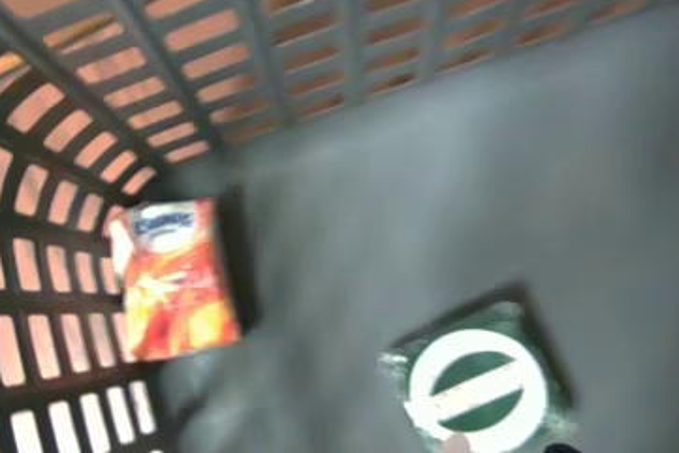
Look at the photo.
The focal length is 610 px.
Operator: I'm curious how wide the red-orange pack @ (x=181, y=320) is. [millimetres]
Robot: approx. 48 millimetres
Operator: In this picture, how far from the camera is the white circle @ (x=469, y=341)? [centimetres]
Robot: approx. 28.2 centimetres
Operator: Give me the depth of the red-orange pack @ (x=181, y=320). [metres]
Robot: approx. 0.295 metres
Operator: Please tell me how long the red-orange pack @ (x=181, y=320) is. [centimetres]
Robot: approx. 7.3 centimetres
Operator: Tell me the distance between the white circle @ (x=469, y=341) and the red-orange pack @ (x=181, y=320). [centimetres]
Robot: approx. 13.5 centimetres
